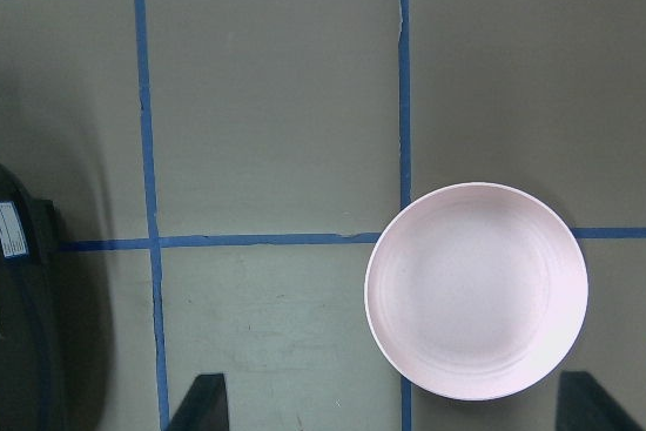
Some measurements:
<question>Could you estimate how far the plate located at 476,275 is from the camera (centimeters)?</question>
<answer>51.1 centimeters</answer>
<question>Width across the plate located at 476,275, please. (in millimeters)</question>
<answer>198 millimeters</answer>
